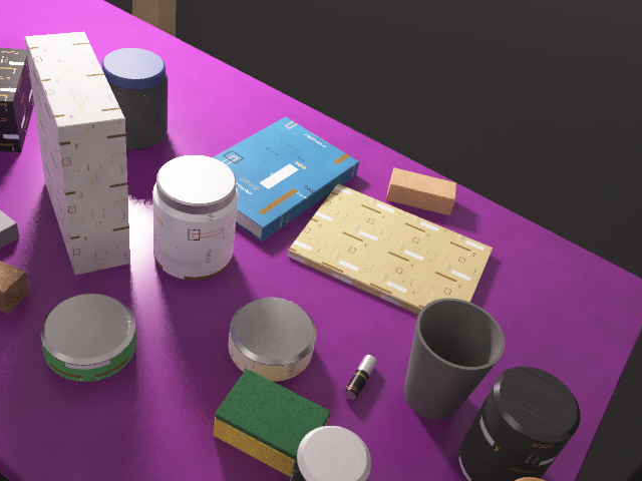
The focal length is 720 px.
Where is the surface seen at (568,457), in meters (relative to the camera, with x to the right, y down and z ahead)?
(0.237, 0.208, 0.692)

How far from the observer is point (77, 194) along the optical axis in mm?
687

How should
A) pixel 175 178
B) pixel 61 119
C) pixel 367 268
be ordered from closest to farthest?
1. pixel 61 119
2. pixel 175 178
3. pixel 367 268

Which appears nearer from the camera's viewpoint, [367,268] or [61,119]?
[61,119]

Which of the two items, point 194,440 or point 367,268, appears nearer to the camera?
point 194,440

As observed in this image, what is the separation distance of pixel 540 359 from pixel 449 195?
239 mm

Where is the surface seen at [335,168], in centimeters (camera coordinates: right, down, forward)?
(1.9, -9.2, 92.1)

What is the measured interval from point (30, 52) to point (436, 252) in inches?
19.25

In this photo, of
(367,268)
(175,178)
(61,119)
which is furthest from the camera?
(367,268)

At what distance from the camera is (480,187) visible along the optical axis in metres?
2.33

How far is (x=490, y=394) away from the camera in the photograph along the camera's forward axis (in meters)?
0.61

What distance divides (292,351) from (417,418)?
0.453ft

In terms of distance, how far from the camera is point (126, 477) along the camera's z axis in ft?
2.00

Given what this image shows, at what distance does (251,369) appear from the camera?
688mm

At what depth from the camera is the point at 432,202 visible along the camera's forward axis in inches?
36.01

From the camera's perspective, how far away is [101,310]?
68.7 cm

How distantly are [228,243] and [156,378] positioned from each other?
0.529ft

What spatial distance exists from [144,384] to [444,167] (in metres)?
1.83

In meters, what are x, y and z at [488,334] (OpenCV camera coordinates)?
(0.156, 0.088, 0.675)

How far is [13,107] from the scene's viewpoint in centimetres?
83.8

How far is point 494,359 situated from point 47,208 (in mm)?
518

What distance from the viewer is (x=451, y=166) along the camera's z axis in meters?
2.38
